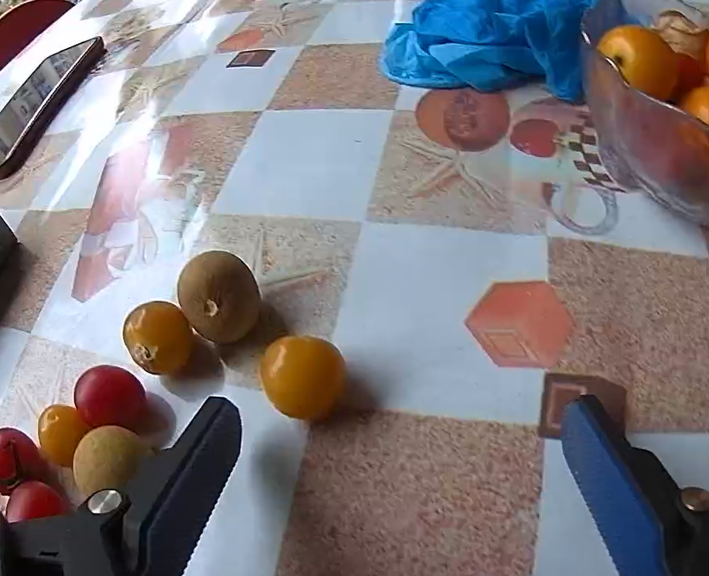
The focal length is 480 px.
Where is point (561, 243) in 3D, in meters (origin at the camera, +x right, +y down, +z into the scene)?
(0.070, -0.015, 0.149)

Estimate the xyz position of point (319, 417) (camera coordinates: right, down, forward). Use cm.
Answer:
(-1.0, 3.4, 12.4)

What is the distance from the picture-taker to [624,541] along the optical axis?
6.8 centimetres

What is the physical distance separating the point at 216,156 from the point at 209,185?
0.019 meters

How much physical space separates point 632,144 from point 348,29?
0.190 m

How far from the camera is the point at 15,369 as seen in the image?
0.157 metres

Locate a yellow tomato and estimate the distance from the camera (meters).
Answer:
(301, 376), 0.117 meters

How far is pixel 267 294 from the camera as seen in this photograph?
0.514 ft

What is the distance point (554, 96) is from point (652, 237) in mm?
90

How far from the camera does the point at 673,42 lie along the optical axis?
0.498ft

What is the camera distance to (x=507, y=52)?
0.190 metres

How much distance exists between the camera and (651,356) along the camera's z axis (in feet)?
0.401

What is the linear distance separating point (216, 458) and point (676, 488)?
0.315 feet

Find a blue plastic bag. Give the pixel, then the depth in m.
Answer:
(489, 28), 0.188 m

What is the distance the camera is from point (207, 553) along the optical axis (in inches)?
4.41

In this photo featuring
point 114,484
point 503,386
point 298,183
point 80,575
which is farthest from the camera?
point 298,183

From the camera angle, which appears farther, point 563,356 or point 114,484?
point 563,356

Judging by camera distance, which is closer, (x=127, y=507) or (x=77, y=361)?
(x=127, y=507)

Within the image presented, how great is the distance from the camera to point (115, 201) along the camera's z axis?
0.200 m
